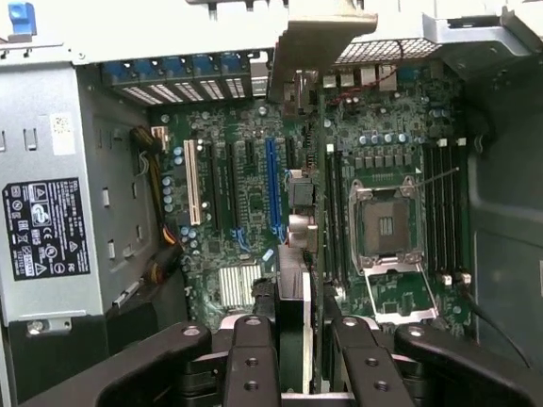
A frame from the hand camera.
Prompt: Suppose the power supply and a cup placed at the exact middle of the image trade positions. Which way does the cup travel, left or right?
Response: Left

Prompt: If the robot kept only the left half of the image, would the power supply still be visible?
Response: Yes

